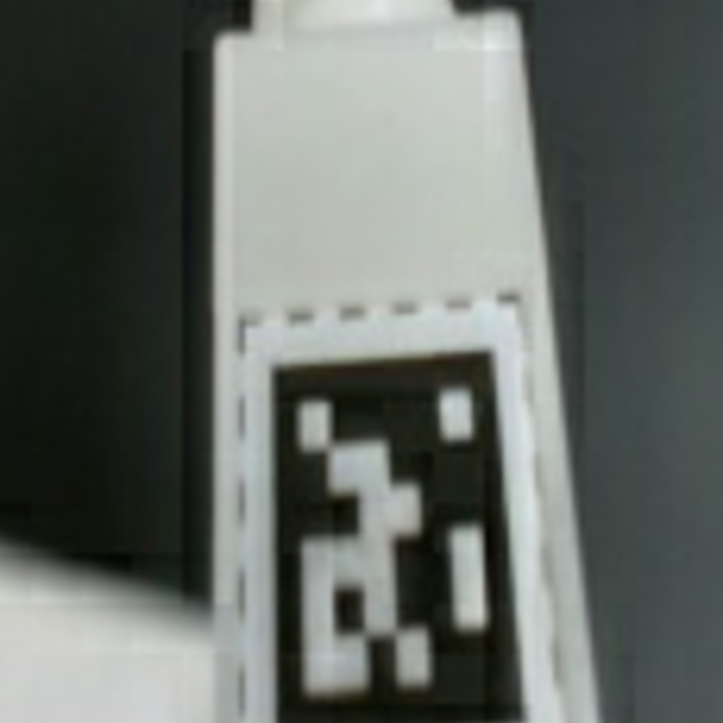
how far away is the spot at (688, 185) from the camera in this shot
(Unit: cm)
20.5 centimetres
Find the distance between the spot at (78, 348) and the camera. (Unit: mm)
189 millimetres
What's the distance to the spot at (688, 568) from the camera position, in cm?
19.9 centimetres
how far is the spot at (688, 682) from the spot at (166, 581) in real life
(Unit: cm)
10.3 centimetres
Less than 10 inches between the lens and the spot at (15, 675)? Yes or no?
yes
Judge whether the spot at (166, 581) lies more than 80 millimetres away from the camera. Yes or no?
yes
